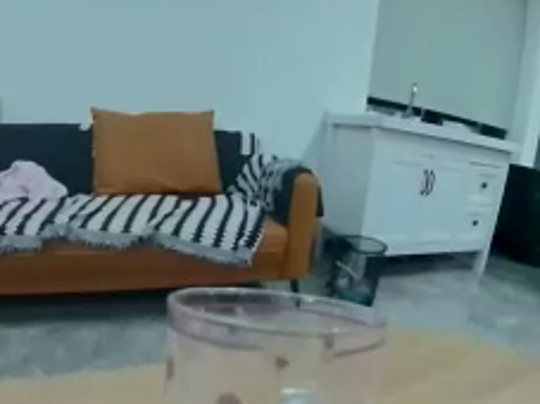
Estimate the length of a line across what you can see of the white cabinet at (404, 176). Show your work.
True size ≈ 66.3 cm
Edge pixels: (391, 257), (415, 119)
Size in pixels = √((415 − 391)² + (257 − 119)²) = 140 px
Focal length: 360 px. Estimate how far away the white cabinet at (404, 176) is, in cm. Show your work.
Depth = focal length × true size ÷ size in pixels = 360 × 66.3 ÷ 140 = 170.5 cm
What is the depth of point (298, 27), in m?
1.648
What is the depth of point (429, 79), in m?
2.267
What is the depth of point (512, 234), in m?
2.407
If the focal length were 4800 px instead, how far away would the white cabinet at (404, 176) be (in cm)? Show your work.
Depth = focal length × true size ÷ size in pixels = 4800 × 66.3 ÷ 140 = 2273.1 cm
